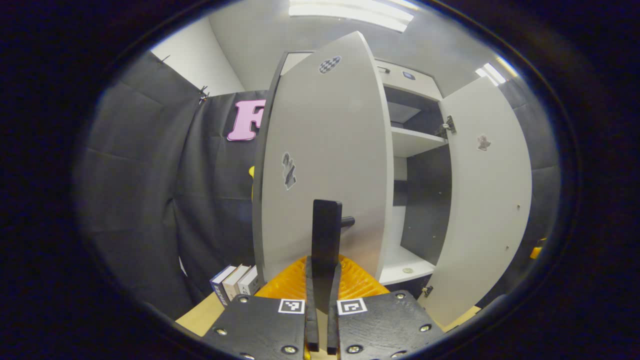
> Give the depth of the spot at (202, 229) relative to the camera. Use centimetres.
61.4 centimeters
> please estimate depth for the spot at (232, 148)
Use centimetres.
69.4 centimeters
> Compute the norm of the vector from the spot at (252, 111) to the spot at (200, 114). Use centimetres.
34.4 centimeters
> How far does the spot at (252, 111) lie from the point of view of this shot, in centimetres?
72.8 centimeters
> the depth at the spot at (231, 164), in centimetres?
68.7 centimeters
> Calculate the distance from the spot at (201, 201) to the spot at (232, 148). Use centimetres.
34.1 centimeters
